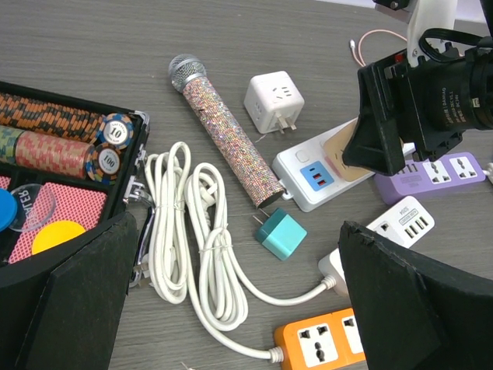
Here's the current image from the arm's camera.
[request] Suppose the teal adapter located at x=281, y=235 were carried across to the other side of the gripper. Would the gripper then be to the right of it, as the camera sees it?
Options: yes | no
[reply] yes
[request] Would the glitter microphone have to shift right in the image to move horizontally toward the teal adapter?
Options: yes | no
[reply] yes
